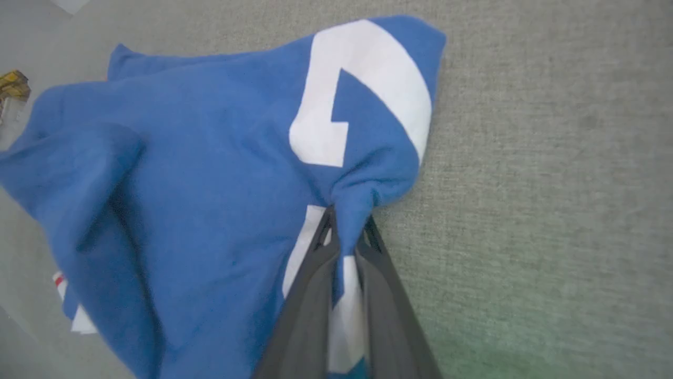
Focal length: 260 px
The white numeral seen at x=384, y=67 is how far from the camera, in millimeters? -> about 101 mm
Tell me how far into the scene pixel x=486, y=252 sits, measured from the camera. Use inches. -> about 3.6 in
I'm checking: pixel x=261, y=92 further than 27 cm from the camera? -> no
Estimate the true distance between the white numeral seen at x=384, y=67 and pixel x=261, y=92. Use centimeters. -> about 6.5 cm
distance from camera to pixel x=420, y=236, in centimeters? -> about 10.0 cm
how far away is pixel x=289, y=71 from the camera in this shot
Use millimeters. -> about 125 mm
